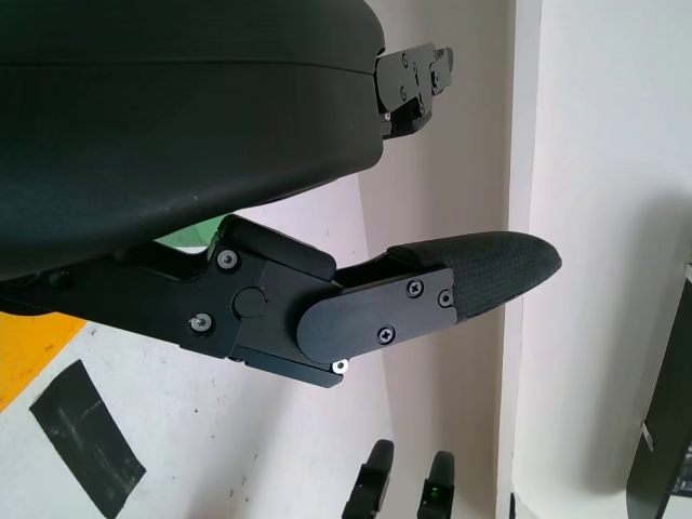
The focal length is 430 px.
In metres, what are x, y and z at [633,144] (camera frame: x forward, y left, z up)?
(0.538, -0.368, 0.143)

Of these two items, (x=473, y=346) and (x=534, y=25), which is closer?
(x=534, y=25)

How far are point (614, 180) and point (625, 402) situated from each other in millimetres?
400

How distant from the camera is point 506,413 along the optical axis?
72.0 cm

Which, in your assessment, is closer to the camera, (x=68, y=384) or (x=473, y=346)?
(x=68, y=384)

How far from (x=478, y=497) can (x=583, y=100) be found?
795mm

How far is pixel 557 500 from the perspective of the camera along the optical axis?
0.864 meters

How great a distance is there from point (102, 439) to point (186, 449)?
0.070 meters

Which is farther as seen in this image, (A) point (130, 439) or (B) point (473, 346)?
(B) point (473, 346)

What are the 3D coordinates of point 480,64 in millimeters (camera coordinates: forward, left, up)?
(526, -169, 239)

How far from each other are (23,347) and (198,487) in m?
0.194

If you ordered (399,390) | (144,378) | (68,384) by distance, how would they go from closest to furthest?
(68,384) → (144,378) → (399,390)

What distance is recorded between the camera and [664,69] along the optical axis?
495 millimetres

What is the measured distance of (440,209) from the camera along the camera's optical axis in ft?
2.068

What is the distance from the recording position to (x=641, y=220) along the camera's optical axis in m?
0.575

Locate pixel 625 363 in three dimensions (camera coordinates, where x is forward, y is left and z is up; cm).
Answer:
(68.1, -45.4, -17.5)

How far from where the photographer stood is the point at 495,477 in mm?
809

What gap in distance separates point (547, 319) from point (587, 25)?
1.381 feet

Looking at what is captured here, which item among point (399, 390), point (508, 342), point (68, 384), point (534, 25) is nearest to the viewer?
point (68, 384)

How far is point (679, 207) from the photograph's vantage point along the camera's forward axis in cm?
55.6

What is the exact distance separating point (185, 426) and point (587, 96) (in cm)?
57.1

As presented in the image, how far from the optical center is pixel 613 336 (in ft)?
2.183

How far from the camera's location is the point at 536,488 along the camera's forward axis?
86.4 cm
